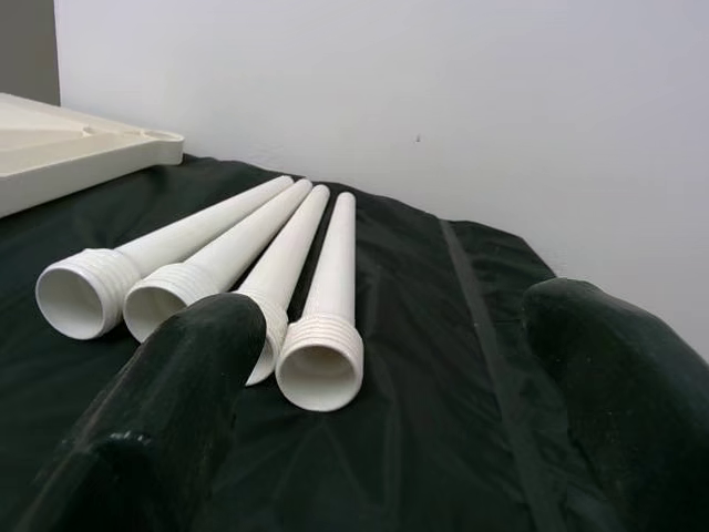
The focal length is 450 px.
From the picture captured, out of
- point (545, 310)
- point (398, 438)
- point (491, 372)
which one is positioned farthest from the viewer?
point (491, 372)

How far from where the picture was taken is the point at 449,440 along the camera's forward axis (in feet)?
0.813

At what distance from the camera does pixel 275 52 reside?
1.997 ft

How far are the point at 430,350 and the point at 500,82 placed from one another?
0.422m

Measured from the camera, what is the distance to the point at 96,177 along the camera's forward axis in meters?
0.490

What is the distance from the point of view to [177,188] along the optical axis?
0.518 metres

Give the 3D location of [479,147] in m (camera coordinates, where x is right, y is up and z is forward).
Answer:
(0.177, 0.152, 0.629)

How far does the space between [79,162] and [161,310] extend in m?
0.279

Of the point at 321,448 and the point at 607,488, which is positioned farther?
the point at 321,448

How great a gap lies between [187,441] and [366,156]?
24.26 inches

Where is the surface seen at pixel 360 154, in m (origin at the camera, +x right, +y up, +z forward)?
(0.012, 0.148, 0.654)

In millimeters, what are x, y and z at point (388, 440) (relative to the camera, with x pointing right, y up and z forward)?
(19, -98, 238)

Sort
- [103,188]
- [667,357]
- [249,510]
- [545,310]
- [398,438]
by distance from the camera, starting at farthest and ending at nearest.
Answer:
1. [103,188]
2. [398,438]
3. [249,510]
4. [545,310]
5. [667,357]

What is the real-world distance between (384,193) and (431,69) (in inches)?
7.11

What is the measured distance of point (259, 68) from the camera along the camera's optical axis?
24.37 inches

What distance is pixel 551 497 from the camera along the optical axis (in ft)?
0.735

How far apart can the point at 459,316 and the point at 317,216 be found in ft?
0.640

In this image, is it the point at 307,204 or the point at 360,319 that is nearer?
the point at 360,319

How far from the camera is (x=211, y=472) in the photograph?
7.1cm

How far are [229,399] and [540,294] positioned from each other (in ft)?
0.215

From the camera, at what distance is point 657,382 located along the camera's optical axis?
0.063 meters

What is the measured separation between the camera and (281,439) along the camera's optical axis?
8.89 inches

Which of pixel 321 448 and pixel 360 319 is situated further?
pixel 360 319
